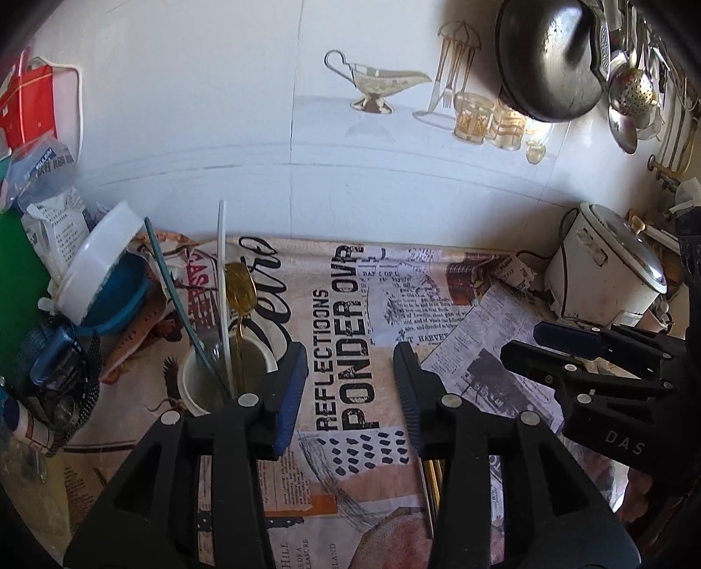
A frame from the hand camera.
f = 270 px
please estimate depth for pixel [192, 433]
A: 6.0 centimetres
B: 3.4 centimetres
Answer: A: 6.0 centimetres
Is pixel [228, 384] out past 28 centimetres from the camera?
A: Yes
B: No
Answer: B: No
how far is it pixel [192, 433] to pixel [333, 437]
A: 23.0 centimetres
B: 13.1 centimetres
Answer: A: 23.0 centimetres
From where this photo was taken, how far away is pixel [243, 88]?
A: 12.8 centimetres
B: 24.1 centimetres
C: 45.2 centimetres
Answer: B: 24.1 centimetres
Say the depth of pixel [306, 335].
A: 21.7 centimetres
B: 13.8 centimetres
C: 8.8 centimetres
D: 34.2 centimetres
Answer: D: 34.2 centimetres
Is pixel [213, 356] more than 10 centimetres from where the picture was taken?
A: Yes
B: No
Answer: A: Yes
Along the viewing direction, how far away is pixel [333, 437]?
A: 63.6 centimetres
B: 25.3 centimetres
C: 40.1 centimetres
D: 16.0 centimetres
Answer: B: 25.3 centimetres
